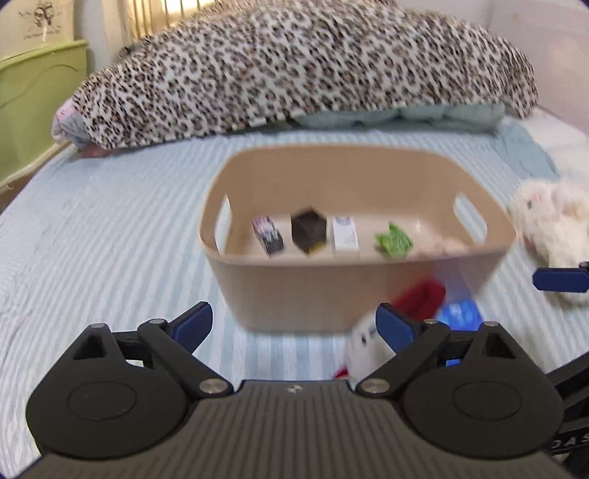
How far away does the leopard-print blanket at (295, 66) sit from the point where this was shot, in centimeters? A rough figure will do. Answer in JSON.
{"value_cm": 54}

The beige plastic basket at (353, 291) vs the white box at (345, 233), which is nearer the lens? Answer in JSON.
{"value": "beige plastic basket"}

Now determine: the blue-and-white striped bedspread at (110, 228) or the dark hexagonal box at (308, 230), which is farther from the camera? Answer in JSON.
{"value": "blue-and-white striped bedspread"}

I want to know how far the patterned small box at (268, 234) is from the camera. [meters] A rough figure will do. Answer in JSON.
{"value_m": 0.35}

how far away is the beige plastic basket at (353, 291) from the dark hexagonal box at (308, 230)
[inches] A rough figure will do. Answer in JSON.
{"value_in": 5}

